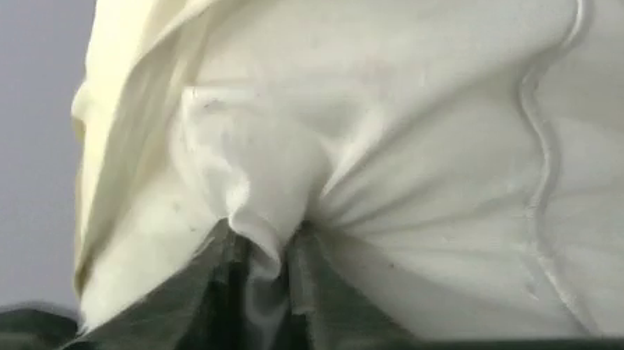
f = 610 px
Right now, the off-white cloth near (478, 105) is 58 millimeters from the gripper tips.
